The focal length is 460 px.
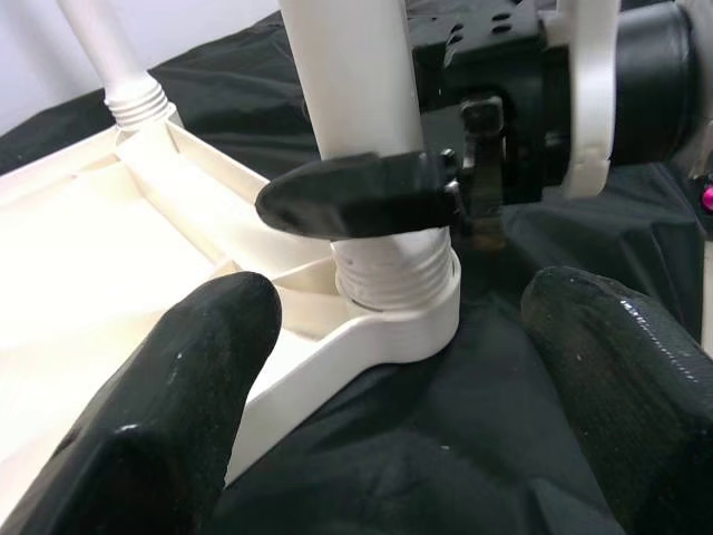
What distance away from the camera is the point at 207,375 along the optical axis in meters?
0.067

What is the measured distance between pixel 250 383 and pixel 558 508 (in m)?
0.113

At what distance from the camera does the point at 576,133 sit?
0.392 ft

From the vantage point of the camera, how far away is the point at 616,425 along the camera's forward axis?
2.68 inches

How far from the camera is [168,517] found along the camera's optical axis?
2.39 inches

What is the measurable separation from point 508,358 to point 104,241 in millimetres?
258

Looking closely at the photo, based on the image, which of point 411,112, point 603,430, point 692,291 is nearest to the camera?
point 603,430

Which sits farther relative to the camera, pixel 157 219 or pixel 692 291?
pixel 157 219

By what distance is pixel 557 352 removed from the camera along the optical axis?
0.086 metres

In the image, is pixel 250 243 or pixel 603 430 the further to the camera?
pixel 250 243

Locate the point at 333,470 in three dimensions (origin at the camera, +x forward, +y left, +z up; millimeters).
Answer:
(165, 10, -74)

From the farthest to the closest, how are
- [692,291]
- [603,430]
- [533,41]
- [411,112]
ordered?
[692,291]
[411,112]
[533,41]
[603,430]

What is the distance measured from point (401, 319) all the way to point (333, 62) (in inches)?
3.78

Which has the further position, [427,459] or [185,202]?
[185,202]

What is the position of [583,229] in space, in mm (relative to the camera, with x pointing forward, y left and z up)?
(235, -115, 20)

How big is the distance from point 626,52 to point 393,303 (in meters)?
0.109

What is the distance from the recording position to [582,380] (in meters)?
0.077

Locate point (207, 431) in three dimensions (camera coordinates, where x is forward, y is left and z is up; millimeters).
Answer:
(67, 23, -24)

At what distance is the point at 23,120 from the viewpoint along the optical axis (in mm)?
422

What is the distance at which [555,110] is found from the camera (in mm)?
121

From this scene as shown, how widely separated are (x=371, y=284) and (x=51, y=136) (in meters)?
0.370

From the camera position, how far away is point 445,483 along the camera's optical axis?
0.154 meters

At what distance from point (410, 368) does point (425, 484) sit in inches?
1.94
